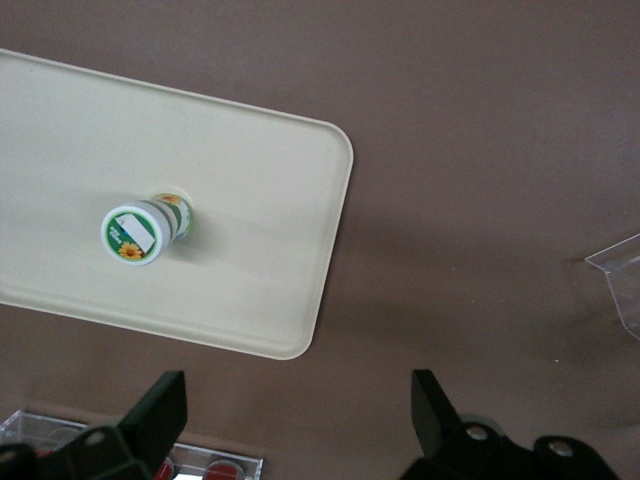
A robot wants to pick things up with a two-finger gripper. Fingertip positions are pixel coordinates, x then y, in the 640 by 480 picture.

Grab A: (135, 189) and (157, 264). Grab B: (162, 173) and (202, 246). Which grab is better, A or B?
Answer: A

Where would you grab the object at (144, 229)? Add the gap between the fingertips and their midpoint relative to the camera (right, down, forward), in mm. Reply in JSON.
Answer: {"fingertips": [[126, 192], [169, 262]], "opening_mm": 76, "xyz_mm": [-165, -12, 359]}

